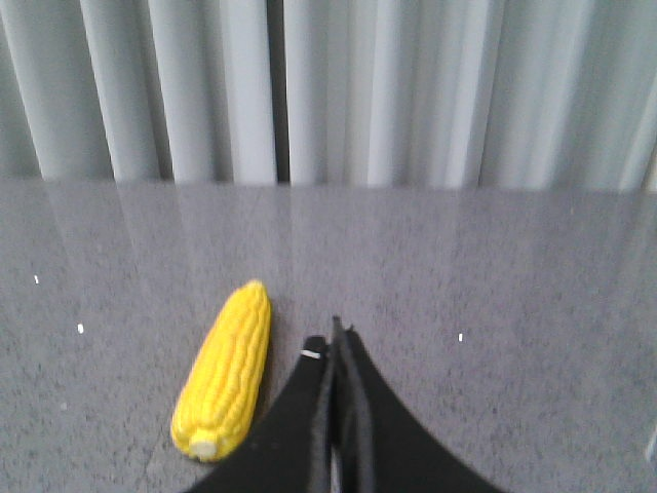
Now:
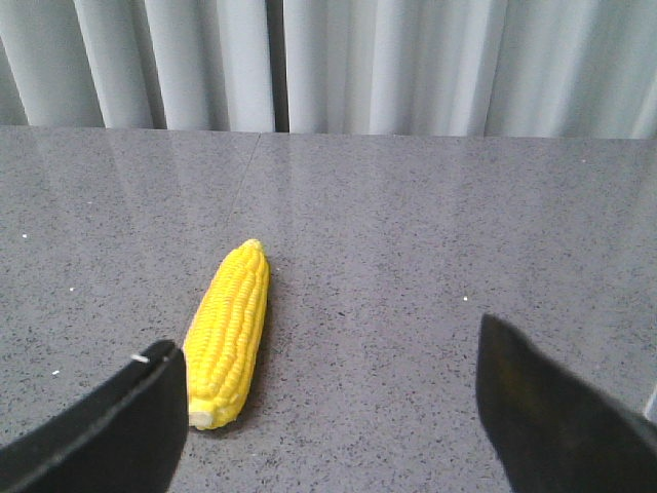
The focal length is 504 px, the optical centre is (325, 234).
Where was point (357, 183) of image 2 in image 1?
[356, 230]
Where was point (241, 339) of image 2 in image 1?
[244, 373]
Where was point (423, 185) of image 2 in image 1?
[419, 232]
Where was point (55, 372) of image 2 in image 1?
[63, 407]
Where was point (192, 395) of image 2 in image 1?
[197, 426]
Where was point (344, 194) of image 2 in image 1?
[343, 240]
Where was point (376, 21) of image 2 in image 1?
[372, 82]
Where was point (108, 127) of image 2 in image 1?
[117, 178]
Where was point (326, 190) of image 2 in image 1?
[326, 236]
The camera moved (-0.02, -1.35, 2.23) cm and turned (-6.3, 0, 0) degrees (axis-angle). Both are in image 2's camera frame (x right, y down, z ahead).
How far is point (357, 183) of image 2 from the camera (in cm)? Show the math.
In image 1: (356, 230)
Lens distortion: small
Without the rotation = (356, 230) rotated by (6.3, 0, 0) degrees = (356, 174)
Disparity in y = 174 - 183 = -9 px, too small to triangulate
Depth ≈ 59.0 cm
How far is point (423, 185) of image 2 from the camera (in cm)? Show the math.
In image 1: (419, 232)
Lens distortion: small
Without the rotation = (419, 232) rotated by (6.3, 0, 0) degrees = (420, 176)
Disparity in y = 176 - 185 = -9 px, too small to triangulate
Depth ≈ 58.6 cm
